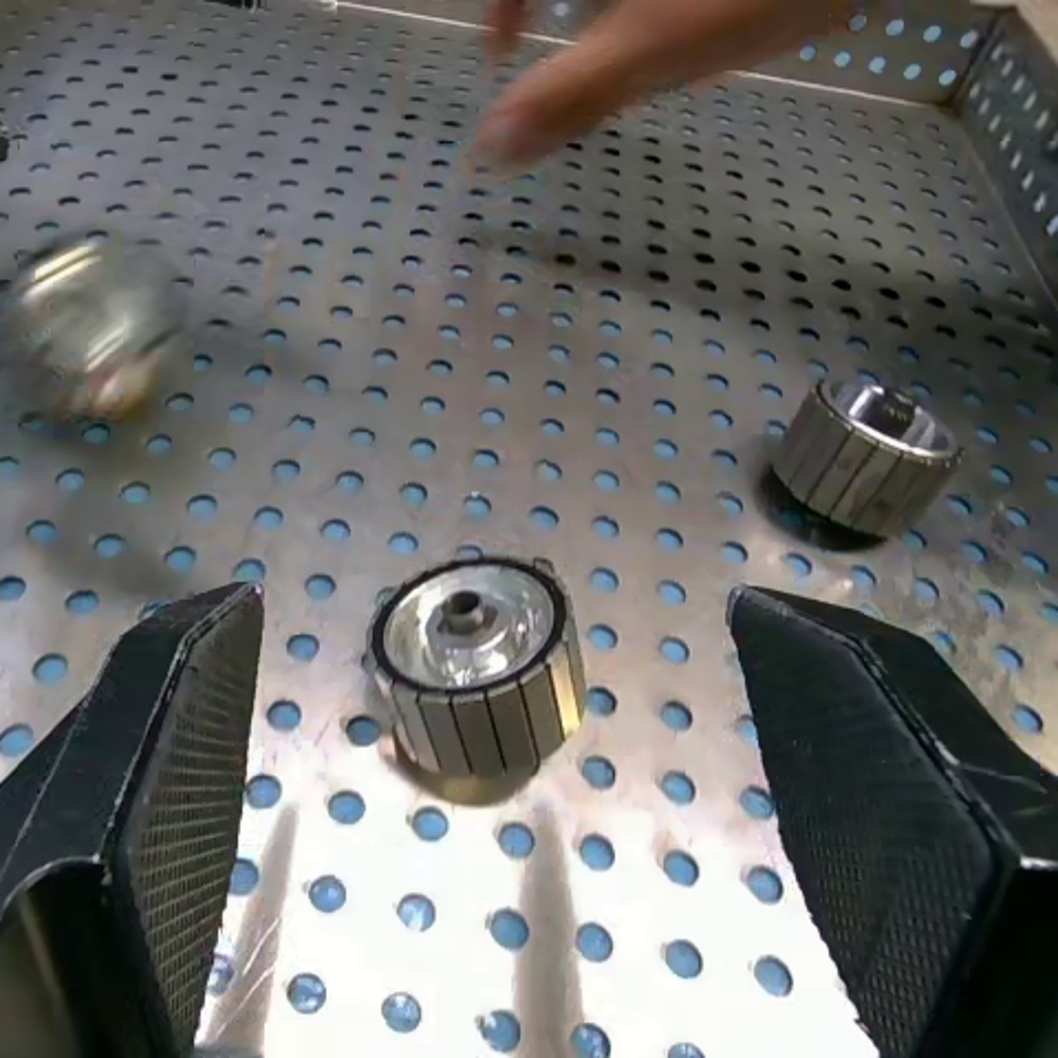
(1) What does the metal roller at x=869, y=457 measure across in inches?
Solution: 1.4 inches.
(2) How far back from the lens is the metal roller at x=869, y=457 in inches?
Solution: 7.7 inches.
